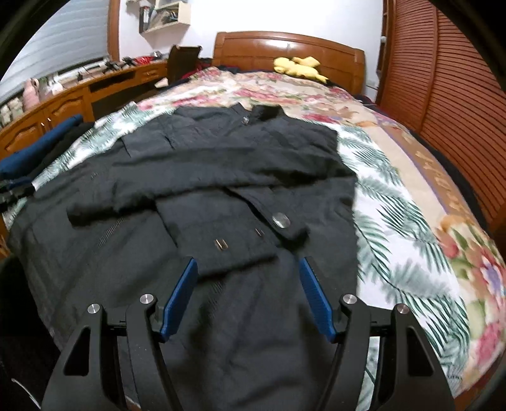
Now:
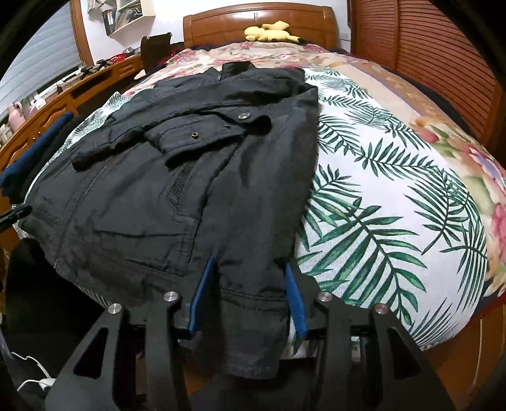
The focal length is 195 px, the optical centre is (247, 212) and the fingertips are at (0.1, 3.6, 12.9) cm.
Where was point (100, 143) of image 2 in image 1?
[103, 197]
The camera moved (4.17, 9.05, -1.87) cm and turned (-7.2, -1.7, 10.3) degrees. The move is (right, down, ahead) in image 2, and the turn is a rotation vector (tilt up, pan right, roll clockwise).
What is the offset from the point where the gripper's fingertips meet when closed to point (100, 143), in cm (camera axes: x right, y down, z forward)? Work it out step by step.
Match in image 1: (103, 197)
Lens distortion: too large to triangulate
Depth by eye ≈ 20.9 cm
Right of the camera ≈ -21.3 cm
Down from the camera ≈ -10.0 cm
Offset = (right, down, depth) − fingertips = (-21.3, -10.0, 20.9) − (0.1, 3.6, 12.9) = (-21.4, -13.6, 8.0) cm
If I closed now, would that point be between the fingertips? no
